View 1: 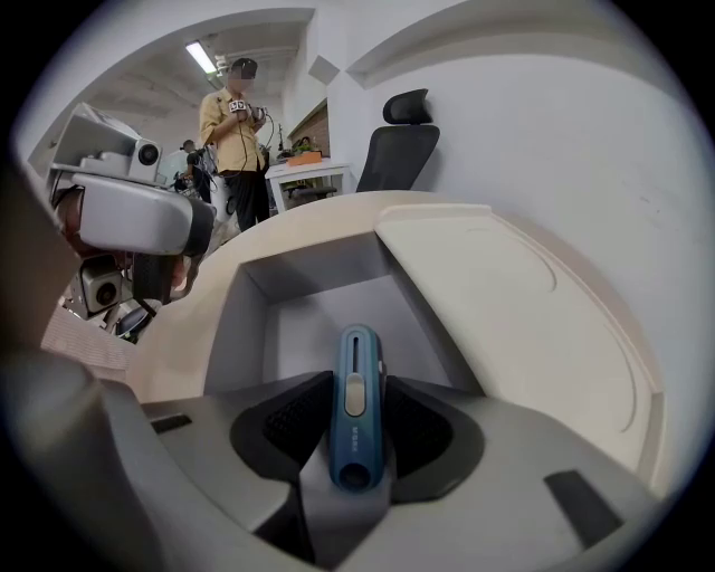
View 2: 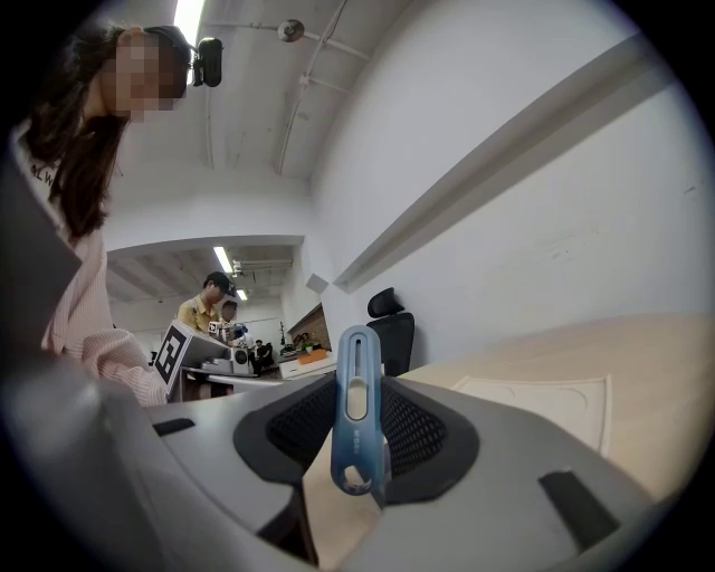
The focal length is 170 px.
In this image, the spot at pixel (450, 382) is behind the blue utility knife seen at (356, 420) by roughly 33.4 cm.
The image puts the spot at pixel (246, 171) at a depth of 164.0 cm.
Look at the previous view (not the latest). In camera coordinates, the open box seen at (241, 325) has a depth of 10.9 cm.
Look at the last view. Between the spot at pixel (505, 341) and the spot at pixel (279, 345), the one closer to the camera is the spot at pixel (505, 341).
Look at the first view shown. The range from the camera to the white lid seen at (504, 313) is 7.5 cm.
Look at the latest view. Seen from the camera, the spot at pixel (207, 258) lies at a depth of 323.4 cm.
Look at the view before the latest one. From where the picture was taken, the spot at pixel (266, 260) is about 13.3 cm away.
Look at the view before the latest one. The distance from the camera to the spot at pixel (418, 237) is 12.6 cm.
